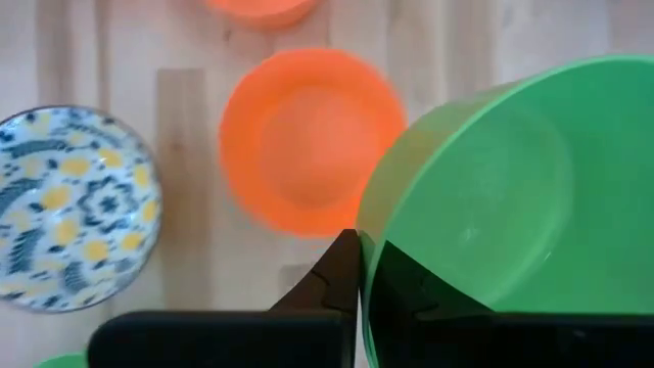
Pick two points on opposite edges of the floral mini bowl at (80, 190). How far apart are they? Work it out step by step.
Physical size ≈ 11.7 cm
Edge pixels: (80, 107), (80, 308)
Size in pixels = 308 − 107 = 201 px
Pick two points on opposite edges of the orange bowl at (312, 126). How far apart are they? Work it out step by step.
Physical size ≈ 11.6 cm
Edge pixels: (261, 220), (347, 54)
Size in pixels = √((347 − 261)² + (220 − 54)²) = 187 px
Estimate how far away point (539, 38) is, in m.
0.257
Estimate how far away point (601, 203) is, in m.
0.130
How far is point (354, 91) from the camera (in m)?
0.229
